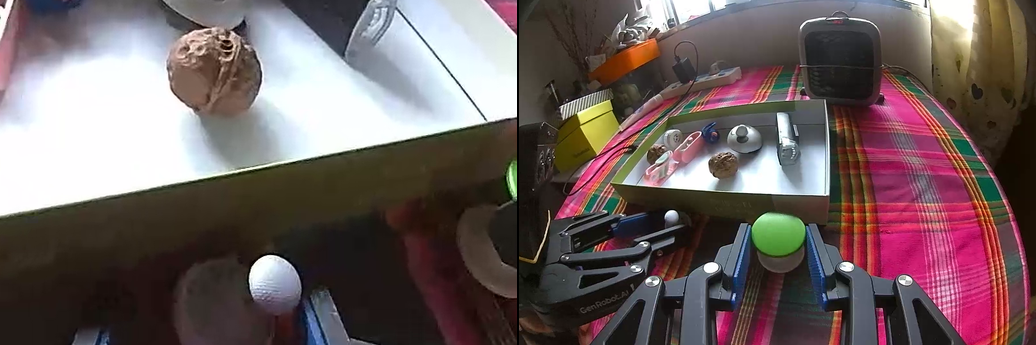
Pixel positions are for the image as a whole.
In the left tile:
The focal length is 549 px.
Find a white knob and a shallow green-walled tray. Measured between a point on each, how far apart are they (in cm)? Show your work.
White knob: pixel (274, 285), depth ≈ 10.3 cm
Shallow green-walled tray: pixel (32, 249), depth ≈ 10.7 cm
Offset across the image ≈ 4.9 cm
Depth offset = 10.7 - 10.3 = 0.4 cm
Distance = √(offset across the image² + depth offset²) = √(4.9² + 0.4²) = 4.9 cm
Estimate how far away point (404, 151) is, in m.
0.128
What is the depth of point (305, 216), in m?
0.136
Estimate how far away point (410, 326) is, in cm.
13.5
